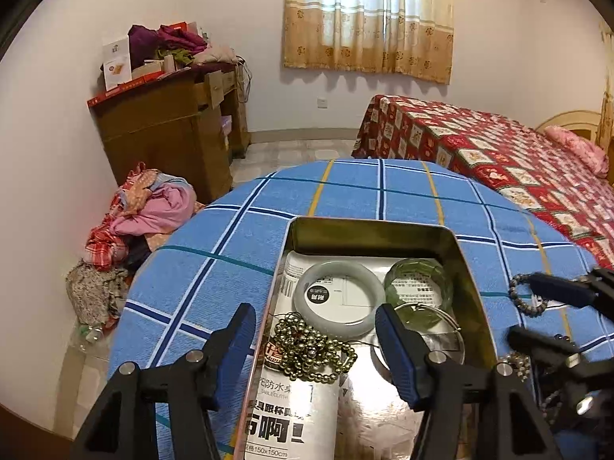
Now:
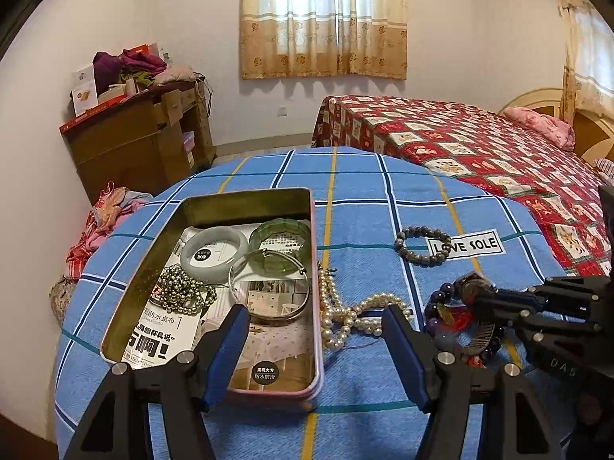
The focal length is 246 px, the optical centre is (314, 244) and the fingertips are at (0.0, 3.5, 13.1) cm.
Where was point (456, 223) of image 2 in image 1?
[547, 270]
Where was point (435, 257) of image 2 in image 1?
[539, 308]
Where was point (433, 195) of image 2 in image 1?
[526, 237]
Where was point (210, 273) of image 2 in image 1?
[350, 329]
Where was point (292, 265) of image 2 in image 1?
[438, 319]
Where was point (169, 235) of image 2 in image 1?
[281, 268]
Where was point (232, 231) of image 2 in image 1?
[359, 269]
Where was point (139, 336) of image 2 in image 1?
[260, 418]
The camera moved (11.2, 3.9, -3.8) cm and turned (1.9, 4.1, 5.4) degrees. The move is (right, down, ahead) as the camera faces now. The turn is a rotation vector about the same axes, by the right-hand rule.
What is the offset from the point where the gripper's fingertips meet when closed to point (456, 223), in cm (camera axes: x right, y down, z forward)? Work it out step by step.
Match in image 1: (547, 270)
Lens distortion: too large to triangulate
Estimated depth ~ 26.1 cm
Right of the camera ~ 17.2 cm
Down from the camera ~ -2.6 cm
Offset = (right, down, depth) - fingertips = (17.2, -2.6, 26.1) - (0.0, 3.5, 13.1) = (17.2, -6.1, 13.0) cm
Between the fingers? no
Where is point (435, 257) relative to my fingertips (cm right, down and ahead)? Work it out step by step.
Match in image 1: (539, 308)
Lens distortion: too large to triangulate
Estimated depth ~ 22.1 cm
Right of the camera ~ 11.9 cm
Down from the camera ~ 1.2 cm
Offset = (right, down, depth) - fingertips = (11.9, 1.2, 22.1) - (0.0, 3.5, 13.1) = (11.9, -2.3, 9.0) cm
Between the fingers? no
